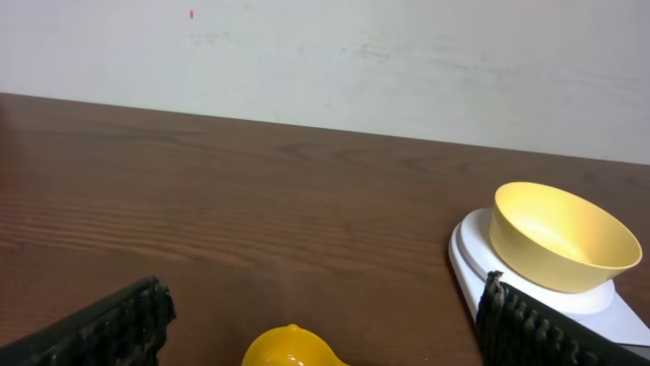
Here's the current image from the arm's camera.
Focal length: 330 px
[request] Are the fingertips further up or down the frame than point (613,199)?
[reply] down
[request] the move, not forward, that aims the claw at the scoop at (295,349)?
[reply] 0.9 inches to the left, 5.1 inches down
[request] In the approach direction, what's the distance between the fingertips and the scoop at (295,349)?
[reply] 3.2 inches
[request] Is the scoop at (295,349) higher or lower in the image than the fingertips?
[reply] lower
